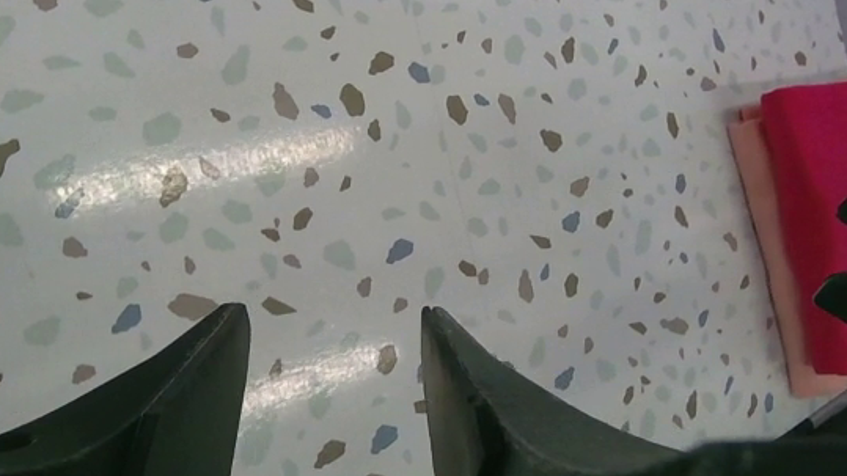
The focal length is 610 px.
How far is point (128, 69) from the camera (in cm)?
29.0
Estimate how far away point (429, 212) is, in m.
0.359
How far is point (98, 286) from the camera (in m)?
0.275
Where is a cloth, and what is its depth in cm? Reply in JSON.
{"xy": [813, 120], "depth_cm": 45.8}
